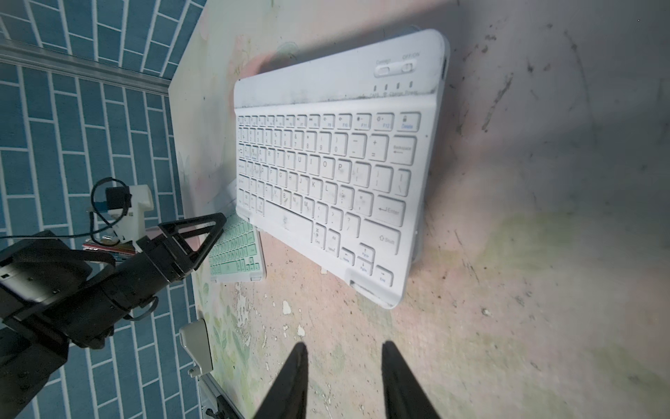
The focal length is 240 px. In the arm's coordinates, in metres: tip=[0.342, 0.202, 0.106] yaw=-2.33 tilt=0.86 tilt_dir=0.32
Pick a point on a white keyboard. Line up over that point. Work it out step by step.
White keyboard: at (333, 156)
Where the gripper would land: (438, 287)
Gap right in the image: about -0.066 m
Gap up in the image: about 0.084 m
Image right, in the arm's axes = (cos(yaw), sin(yaw)) = (cos(-2.33), sin(-2.33)) = (-0.688, -0.725)
Image up, in the arm's axes = (-sin(yaw), cos(yaw)) = (0.725, -0.688)
Move = gap right * image right + gap up * image up = -0.066 * (-0.688, -0.725) + 0.084 * (0.725, -0.688) = (0.106, -0.010) m
New position = tip + move = (0.342, 0.202) + (0.106, -0.010) = (0.448, 0.192) m
Length of the move = sqrt(0.106^2 + (-0.010)^2) = 0.106 m
Lined up already (within 0.02 m)? 0.106 >= 0.02, so no
